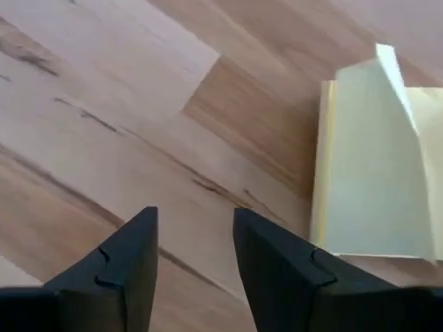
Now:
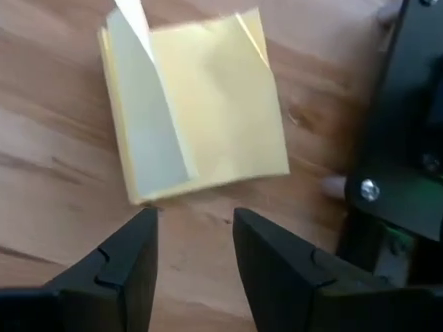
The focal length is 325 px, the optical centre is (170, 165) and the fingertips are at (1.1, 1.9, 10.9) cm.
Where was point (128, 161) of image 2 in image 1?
[322, 213]
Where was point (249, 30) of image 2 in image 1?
out of view
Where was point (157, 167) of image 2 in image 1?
[360, 231]
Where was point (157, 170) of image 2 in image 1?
[358, 234]
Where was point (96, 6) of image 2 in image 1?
[318, 53]
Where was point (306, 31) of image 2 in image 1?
out of view
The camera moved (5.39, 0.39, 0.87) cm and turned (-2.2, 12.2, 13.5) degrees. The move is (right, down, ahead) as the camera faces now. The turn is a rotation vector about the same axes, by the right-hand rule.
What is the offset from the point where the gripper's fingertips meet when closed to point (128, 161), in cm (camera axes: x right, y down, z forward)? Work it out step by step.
In image 1: (322, 213)
Lens distortion: small
Without the rotation = (322, 213) rotated by (2.2, -12.2, -13.5) degrees = (249, 171)
Shift in x = 249 - 128 = 121 px
Pixels from centre = 249 - 170 = 79 px
Depth = (focal length × move right - pixels from centre × move ahead) / shift = (325 × 5.39 - 79 × 0.87) / 121 = (1751.75 - 68.73) / 121 = 1683.02 / 121 = 13.9 cm
Right of the camera = (x - centre x) × depth / focal length = (128 - 170) × 13.9 / 325 = -1.8 cm
Down from the camera = (y - centre y) × depth / focal length = (161 - 165) × 13.9 / 325 = -0.2 cm
From the fingertips = (right, down, depth) - fingertips = (-1.8, -0.2, 13.9) - (1.1, 1.9, 10.9) = (-2.9, -2.1, 3.0) cm
Between the fingers? no
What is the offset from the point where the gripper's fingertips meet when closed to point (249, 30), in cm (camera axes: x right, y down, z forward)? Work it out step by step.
In image 1: out of view, so can't triangulate
Estimated depth ≈ 14.9 cm
Right of the camera = (x - centre x) × depth / focal length = (249 - 170) × 14.9 / 325 = 3.6 cm
Down from the camera = (y - centre y) × depth / focal length = (30 - 165) × 14.9 / 325 = -6.2 cm
From the fingertips = (right, down, depth) - fingertips = (3.6, -6.2, 14.9) - (1.1, 1.9, 10.9) = (2.5, -8.1, 4.0) cm
Between the fingers? no
